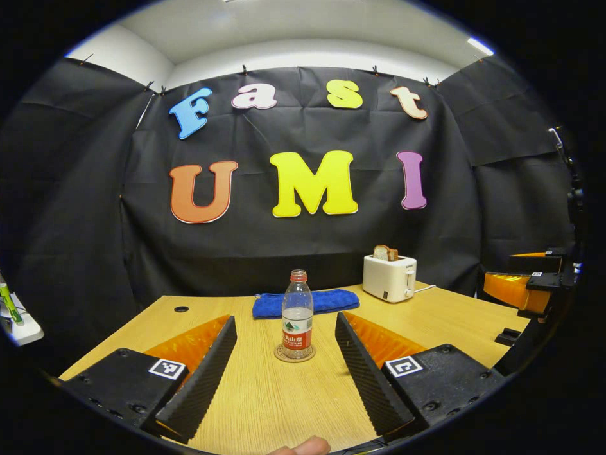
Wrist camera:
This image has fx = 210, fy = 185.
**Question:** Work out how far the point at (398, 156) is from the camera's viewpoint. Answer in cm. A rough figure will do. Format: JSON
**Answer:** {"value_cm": 79}

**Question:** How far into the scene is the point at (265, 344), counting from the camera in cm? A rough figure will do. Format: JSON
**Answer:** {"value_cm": 39}

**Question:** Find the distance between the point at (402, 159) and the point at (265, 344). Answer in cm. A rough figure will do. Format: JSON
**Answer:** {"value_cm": 92}

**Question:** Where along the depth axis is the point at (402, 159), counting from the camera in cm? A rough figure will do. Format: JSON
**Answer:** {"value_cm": 78}

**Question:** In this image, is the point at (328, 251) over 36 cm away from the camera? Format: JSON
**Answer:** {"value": true}

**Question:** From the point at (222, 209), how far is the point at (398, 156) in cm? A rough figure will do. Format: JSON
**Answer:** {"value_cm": 79}

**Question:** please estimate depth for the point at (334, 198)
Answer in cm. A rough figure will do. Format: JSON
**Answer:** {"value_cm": 79}

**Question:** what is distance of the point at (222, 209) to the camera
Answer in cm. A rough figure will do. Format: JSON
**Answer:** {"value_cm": 73}

